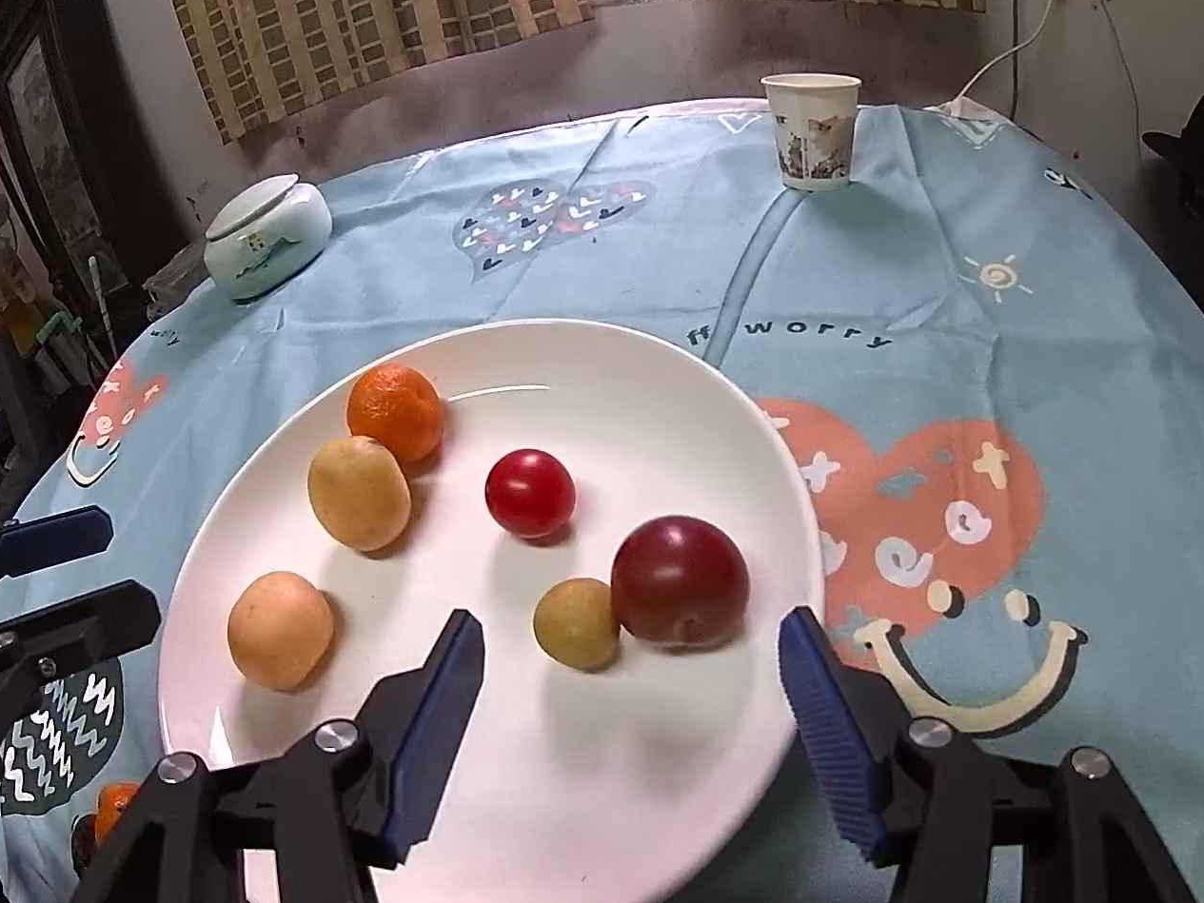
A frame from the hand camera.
Give the 3D distance separating the paper cup at [812, 131] and the mandarin at [393, 412].
Roughly 32.8 centimetres
Give the 3D distance separating the yellow-brown pear at [358, 493] and the red tomato at [529, 493].
Roughly 6.9 centimetres
Give the 3D distance separating the pale orange fruit at [279, 631] and the dark red plum at [679, 580].
Roughly 14.2 centimetres
Give the 3D distance separating the lidded ceramic jar at [267, 236] and the white plate at [548, 878].
Roughly 53.3 centimetres
is the red tomato thinner than 2 centimetres across
(Y/N)
N
